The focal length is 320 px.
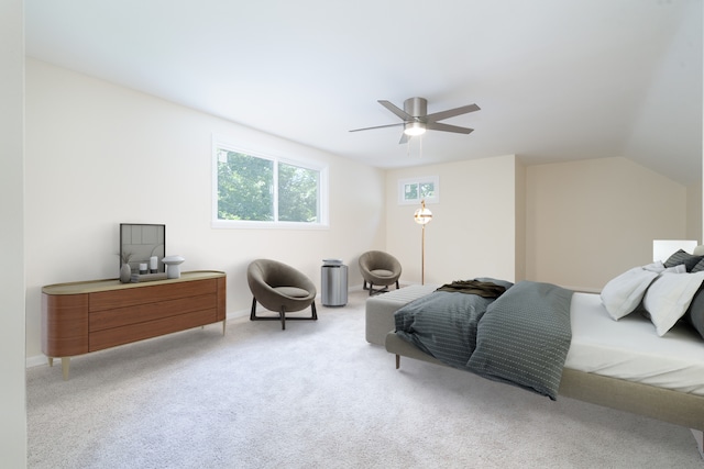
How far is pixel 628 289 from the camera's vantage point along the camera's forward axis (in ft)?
7.27

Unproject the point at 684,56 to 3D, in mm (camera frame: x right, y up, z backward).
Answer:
(2603, 1394, -2477)

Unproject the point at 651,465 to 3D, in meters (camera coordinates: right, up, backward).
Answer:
(1.50, -1.16, -1.58)

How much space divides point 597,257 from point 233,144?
22.6ft

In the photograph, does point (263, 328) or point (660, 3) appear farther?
point (263, 328)

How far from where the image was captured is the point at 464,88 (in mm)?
3242

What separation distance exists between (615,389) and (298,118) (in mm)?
4003

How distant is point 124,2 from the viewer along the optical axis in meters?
2.10

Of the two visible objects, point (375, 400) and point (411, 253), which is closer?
point (375, 400)

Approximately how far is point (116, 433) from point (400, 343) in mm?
1902

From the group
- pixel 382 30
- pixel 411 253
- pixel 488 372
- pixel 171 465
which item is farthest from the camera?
pixel 411 253

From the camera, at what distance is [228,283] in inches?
167

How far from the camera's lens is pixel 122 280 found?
9.63 feet

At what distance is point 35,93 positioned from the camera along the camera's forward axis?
2775mm

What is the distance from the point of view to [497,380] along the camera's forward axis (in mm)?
1895

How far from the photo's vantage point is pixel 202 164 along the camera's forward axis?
13.3 feet

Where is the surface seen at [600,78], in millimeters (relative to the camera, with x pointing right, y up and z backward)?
(2335, 1470, -2980)

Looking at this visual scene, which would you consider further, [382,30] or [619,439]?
[382,30]

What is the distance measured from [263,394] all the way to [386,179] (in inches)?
236

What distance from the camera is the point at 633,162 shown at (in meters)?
5.81

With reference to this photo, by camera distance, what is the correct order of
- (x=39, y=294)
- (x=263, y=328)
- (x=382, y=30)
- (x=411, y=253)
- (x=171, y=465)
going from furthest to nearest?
(x=411, y=253) → (x=263, y=328) → (x=39, y=294) → (x=382, y=30) → (x=171, y=465)

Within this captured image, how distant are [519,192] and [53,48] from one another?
6859mm

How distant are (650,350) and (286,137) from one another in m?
4.76
